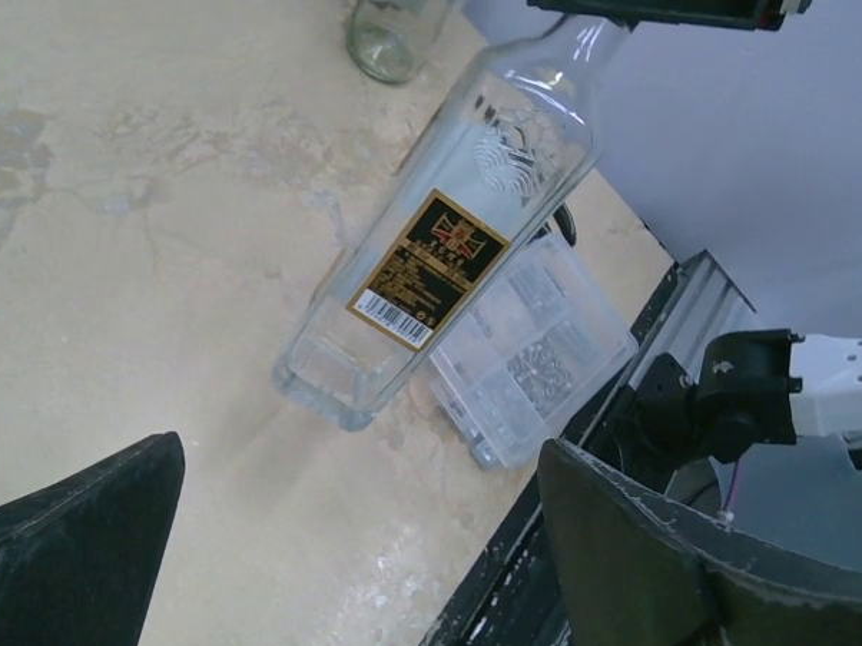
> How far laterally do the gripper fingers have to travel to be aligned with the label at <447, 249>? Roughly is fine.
About 3 cm right.
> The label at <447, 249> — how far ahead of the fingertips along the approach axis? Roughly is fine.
Around 14 cm to go.
